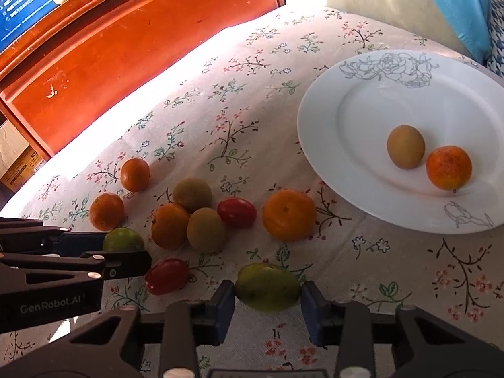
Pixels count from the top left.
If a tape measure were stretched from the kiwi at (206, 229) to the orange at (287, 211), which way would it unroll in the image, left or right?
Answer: Right
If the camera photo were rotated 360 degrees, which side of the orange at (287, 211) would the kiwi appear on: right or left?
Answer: Left
